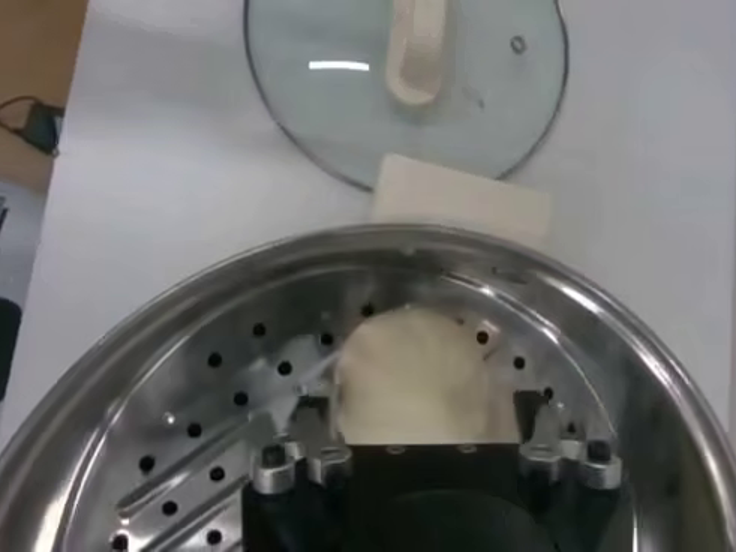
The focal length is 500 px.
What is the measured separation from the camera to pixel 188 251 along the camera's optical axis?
1.261ft

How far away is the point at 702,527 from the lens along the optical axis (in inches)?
7.52

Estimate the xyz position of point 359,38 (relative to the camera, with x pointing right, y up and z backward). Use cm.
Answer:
(-0.7, 19.7, -41.4)

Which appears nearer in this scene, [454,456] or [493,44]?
[454,456]

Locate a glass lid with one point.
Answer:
[406, 92]

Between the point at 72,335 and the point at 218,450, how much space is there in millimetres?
194

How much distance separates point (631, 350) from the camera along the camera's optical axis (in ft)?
0.659

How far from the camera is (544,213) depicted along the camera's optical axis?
0.870 feet

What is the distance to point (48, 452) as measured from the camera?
7.70 inches

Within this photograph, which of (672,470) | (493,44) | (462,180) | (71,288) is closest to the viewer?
(672,470)

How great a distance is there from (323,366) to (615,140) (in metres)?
0.332

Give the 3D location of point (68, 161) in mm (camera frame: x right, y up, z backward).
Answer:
(-224, 86, -385)

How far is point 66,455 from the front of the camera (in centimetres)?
20.6

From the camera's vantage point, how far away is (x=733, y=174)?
1.378 ft

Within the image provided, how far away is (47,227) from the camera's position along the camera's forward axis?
378mm

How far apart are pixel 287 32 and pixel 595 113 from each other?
27.0 centimetres

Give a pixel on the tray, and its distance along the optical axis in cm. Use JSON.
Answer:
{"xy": [215, 435], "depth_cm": 24.3}

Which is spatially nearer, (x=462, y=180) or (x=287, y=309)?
(x=287, y=309)

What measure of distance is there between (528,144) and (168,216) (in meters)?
0.295
